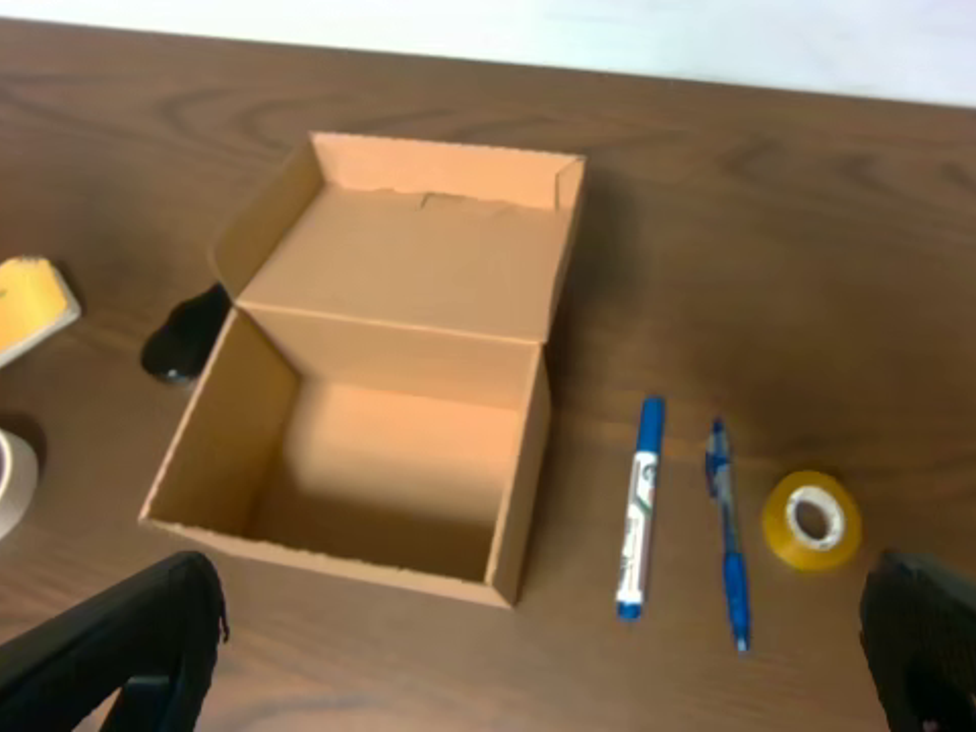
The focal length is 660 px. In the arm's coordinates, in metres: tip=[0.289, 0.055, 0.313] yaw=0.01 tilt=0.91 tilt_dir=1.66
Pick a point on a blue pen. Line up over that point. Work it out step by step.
Blue pen: pixel (726, 533)
Spot straight below the gripper: (590, 681)
Error right in the image ≈ 0.087 m
Error up in the image ≈ 0.083 m
Image right, in the arm's axes = (cos(yaw), sin(yaw)) = (cos(0.01), sin(0.01)) = (1.000, 0.010)
Image up, in the arm's axes = (-sin(yaw), cos(yaw)) = (-0.010, 1.000)
Move = error right × image right + error up × image up = 0.087 × (1.000, 0.010) + 0.083 × (-0.010, 1.000) = (0.086, 0.084) m
New position = tip + move = (0.289, 0.055) + (0.086, 0.084) = (0.375, 0.139) m
Distance to move = √(0.086² + 0.084²) = 0.120 m
Lined up before the move (within 0.02 m)? 0.120 ≥ 0.02, so no
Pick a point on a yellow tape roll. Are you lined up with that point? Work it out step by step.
Yellow tape roll: pixel (812, 517)
Spot straight below the gripper: (590, 681)
Error right in the image ≈ 0.139 m
Error up in the image ≈ 0.092 m
Image right, in the arm's axes = (cos(yaw), sin(yaw)) = (cos(0.01), sin(0.01)) = (1.000, 0.010)
Image up, in the arm's axes = (-sin(yaw), cos(yaw)) = (-0.010, 1.000)
Move = error right × image right + error up × image up = 0.139 × (1.000, 0.010) + 0.092 × (-0.010, 1.000) = (0.138, 0.093) m
New position = tip + move = (0.289, 0.055) + (0.138, 0.093) = (0.427, 0.148) m
Distance to move = √(0.138² + 0.093²) = 0.166 m
Lined up (within 0.02 m)? 0.166 ≥ 0.02, so no
